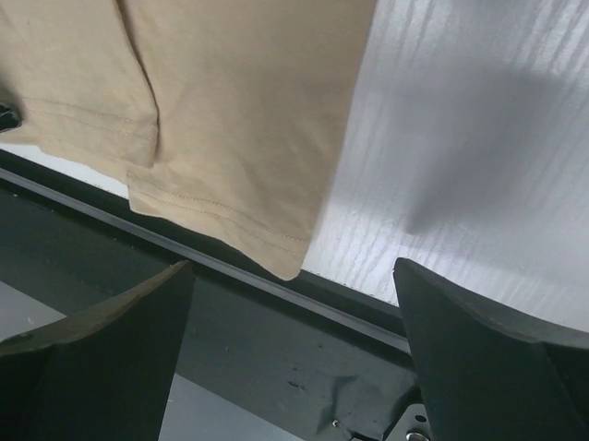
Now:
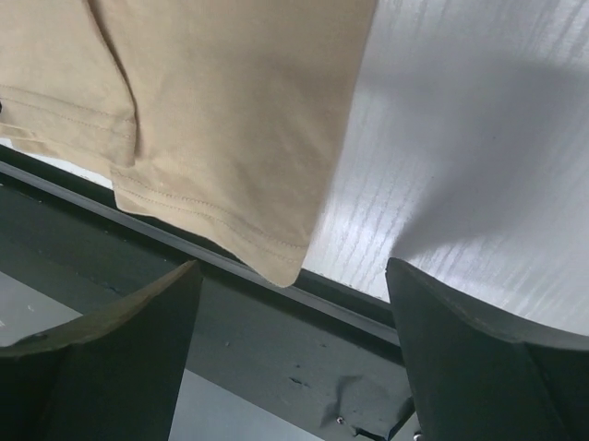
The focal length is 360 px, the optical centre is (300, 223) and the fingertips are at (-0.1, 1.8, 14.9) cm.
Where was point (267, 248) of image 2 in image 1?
[272, 243]
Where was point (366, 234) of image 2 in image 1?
[359, 234]
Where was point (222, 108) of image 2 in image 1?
[234, 114]
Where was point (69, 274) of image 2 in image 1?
[75, 283]
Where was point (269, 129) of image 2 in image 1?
[276, 132]
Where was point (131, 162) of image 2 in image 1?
[151, 163]
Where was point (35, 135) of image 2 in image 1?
[60, 142]
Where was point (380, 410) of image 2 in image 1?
[374, 410]
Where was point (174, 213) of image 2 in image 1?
[185, 214]
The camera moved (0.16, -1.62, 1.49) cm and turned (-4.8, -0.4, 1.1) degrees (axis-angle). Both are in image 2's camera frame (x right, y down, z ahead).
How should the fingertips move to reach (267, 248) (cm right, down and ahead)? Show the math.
In image 1: (272, 243)
Lens distortion: small
With the camera's turn undone = (272, 243) rotated by (4.8, 0.4, -1.1) degrees = (275, 213)
Parallax in y = 213 - 248 = -35 px
Pixels from centre = 213 - 223 = -10 px
Depth = (focal length · move down - pixels from centre · move ahead) / parallax = (360 · (-1.62) - (-10) · 1.49) / (-35) = (-583.2 - (-14.9)) / (-35) = -568.3 / (-35) = 16.2 cm
Right of the camera = (x - centre x) · depth / focal length = (267 - 300) · 16.2 / 360 = -1.5 cm
Down from the camera = (y - centre y) · depth / focal length = (248 - 223) · 16.2 / 360 = 1.1 cm
Offset = (right, down, depth) - fingertips = (-1.5, 1.1, 16.2) - (-0.1, 1.8, 14.9) = (-1.4, -0.7, 1.3) cm
Between the fingers? maybe
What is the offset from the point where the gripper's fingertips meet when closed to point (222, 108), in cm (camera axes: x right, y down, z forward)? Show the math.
In image 1: (234, 114)
Lens distortion: small
With the camera's turn undone = (234, 114) rotated by (4.8, 0.4, -1.1) degrees = (232, 82)
Parallax in y = 82 - 108 = -26 px
Pixels from centre = 82 - 223 = -141 px
Depth = (focal length · move down - pixels from centre · move ahead) / parallax = (360 · (-1.62) - (-141) · 1.49) / (-26) = (-583.2 - (-210.09)) / (-26) = -373.11 / (-26) = 14.4 cm
Right of the camera = (x - centre x) · depth / focal length = (222 - 300) · 14.4 / 360 = -3.1 cm
Down from the camera = (y - centre y) · depth / focal length = (108 - 223) · 14.4 / 360 = -4.6 cm
Offset = (right, down, depth) - fingertips = (-3.1, -4.6, 14.4) - (-0.1, 1.8, 14.9) = (-3.0, -6.4, -0.5) cm
Between the fingers? no
